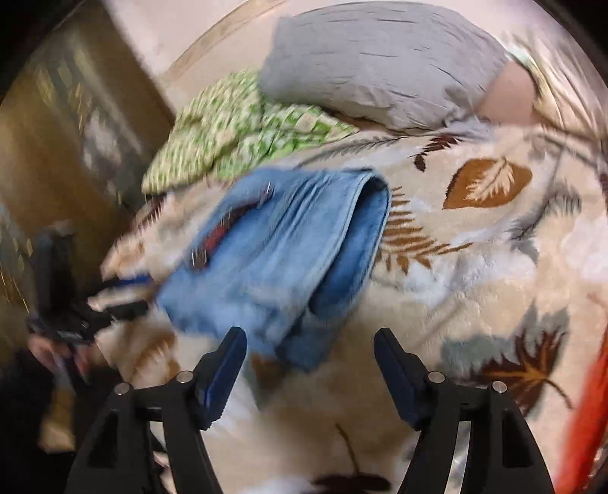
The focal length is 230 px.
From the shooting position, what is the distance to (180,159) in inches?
21.64

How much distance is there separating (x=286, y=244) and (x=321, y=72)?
0.425 metres

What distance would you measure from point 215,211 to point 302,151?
0.293 metres

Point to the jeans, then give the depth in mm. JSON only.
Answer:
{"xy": [281, 251], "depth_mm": 179}

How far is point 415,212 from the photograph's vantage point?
9.22 inches

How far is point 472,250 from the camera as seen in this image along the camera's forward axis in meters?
0.152

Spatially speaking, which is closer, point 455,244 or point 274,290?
point 274,290

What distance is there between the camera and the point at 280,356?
17.5 centimetres

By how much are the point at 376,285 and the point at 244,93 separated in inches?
23.66

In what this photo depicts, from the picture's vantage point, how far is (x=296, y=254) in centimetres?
17.1

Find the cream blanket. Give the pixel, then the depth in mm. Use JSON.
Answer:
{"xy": [475, 266], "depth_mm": 135}

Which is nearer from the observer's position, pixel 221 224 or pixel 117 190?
pixel 221 224

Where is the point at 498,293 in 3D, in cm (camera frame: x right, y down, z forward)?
(12.1, 1.6, 11.2)

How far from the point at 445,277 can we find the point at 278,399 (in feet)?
0.535

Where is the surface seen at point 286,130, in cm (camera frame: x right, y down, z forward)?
(-4.9, -31.5, 47.1)

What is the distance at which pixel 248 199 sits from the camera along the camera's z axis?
22.6 cm

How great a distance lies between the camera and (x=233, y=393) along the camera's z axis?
174 millimetres

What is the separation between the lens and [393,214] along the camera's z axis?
0.245 metres

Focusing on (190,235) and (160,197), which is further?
(160,197)
